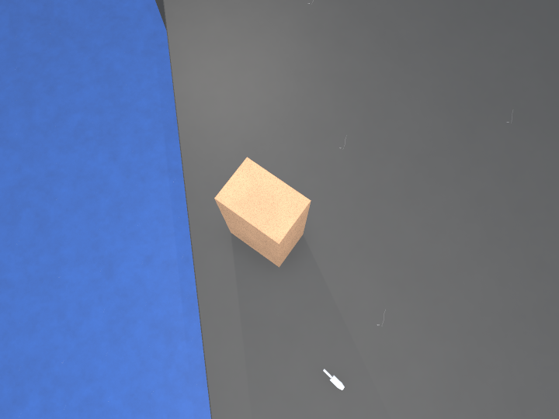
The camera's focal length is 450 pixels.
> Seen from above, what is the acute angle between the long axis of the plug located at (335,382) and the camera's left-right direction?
About 43 degrees.
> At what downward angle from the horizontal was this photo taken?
About 75 degrees.
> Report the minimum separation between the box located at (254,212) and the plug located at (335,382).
About 183 millimeters.
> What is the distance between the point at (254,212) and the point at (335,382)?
About 329 millimeters.
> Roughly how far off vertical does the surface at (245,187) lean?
About 90 degrees.
